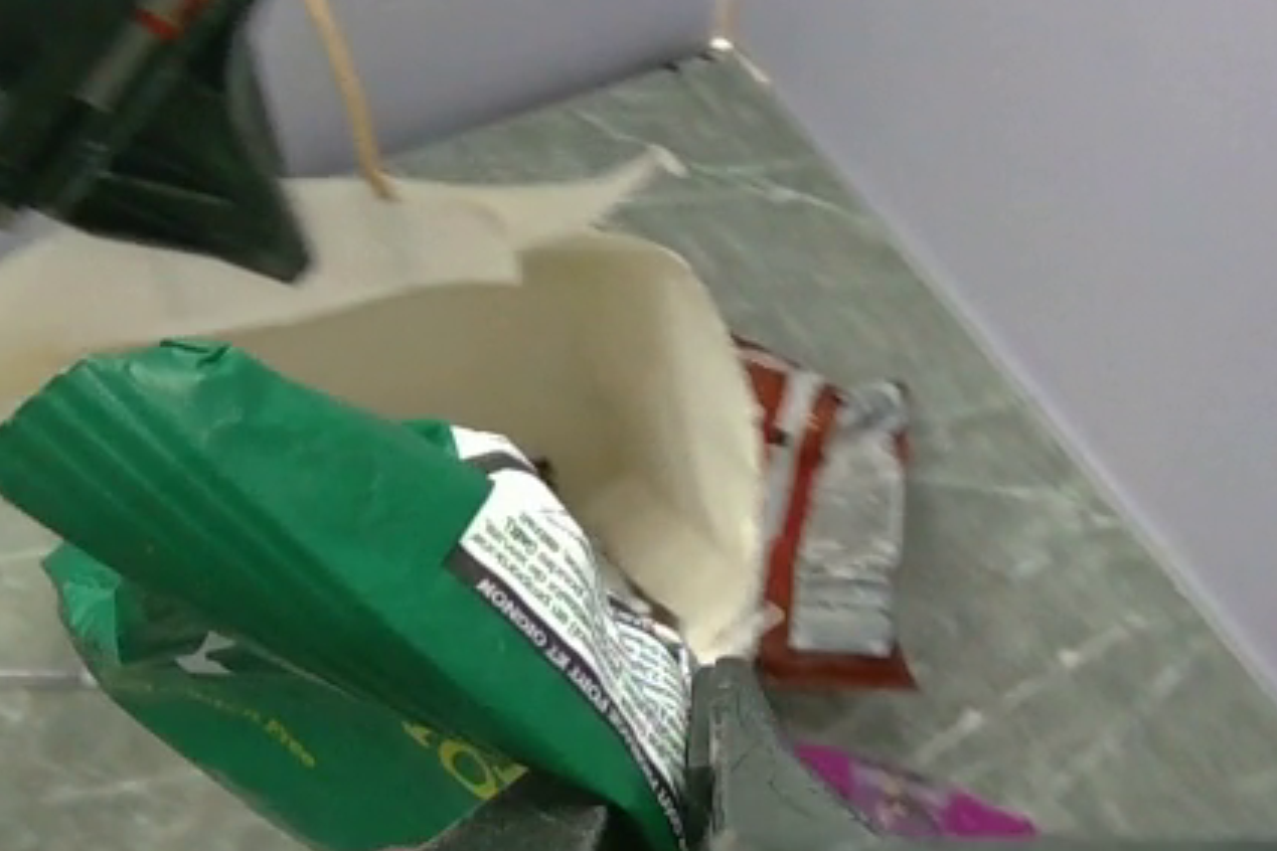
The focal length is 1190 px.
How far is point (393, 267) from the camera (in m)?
0.391
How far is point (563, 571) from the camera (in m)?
0.105
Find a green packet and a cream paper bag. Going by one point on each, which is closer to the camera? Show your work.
Green packet: at (315, 586), depth ≈ 8.6 cm
Cream paper bag: at (469, 306), depth ≈ 47.9 cm
Comparison: 8.6 < 47.9
Closer to the camera: green packet
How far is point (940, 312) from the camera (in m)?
0.783
